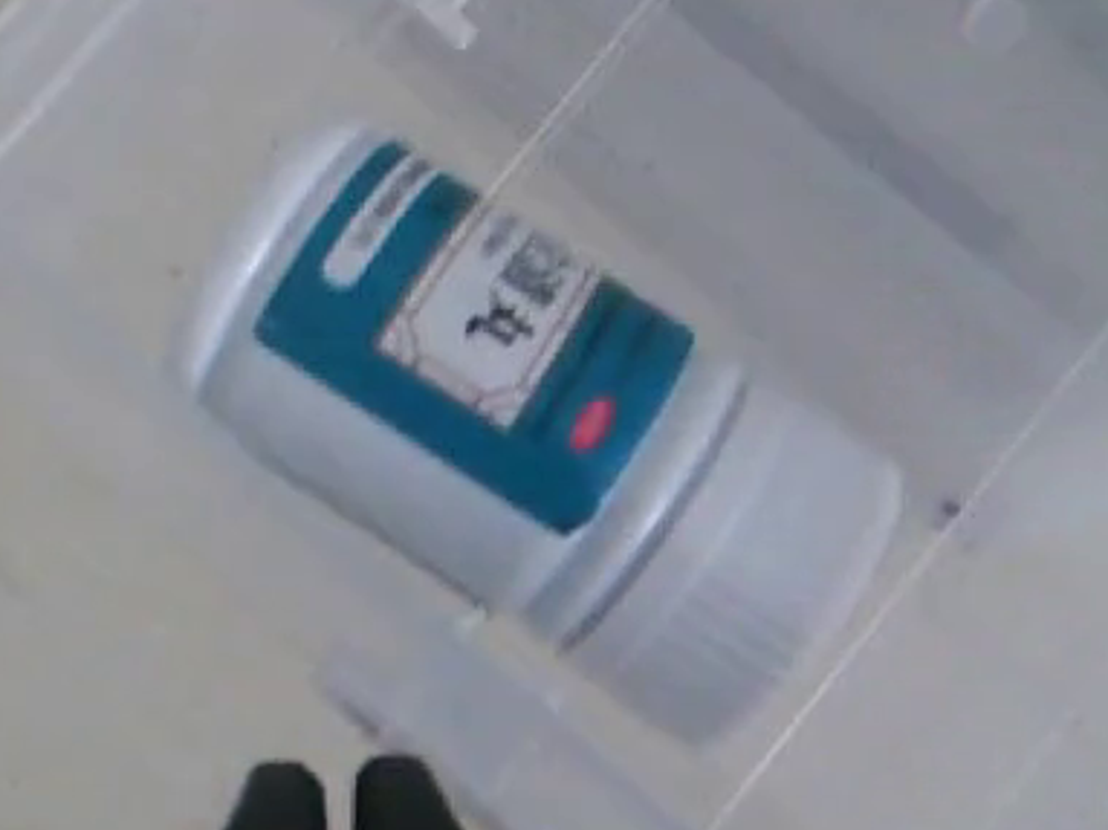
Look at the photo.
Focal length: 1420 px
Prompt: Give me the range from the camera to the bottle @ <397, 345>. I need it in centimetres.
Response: 14.1 centimetres

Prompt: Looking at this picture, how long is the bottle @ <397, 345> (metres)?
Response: 0.073 metres

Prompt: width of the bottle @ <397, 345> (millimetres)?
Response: 35 millimetres

